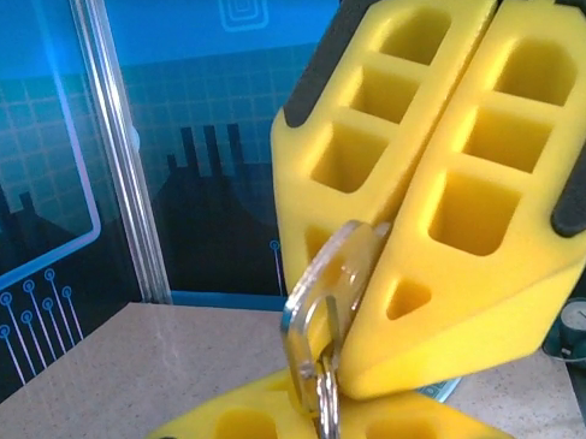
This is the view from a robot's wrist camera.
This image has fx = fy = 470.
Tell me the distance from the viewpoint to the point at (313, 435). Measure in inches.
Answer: roughly 2.5 in
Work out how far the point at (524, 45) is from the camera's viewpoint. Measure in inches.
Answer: roughly 2.6 in
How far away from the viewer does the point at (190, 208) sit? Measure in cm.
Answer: roughly 83.6 cm
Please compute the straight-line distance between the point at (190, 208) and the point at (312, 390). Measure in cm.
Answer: roughly 79.5 cm
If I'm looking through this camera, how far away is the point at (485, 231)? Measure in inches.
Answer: roughly 2.6 in
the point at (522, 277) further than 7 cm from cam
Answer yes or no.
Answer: no
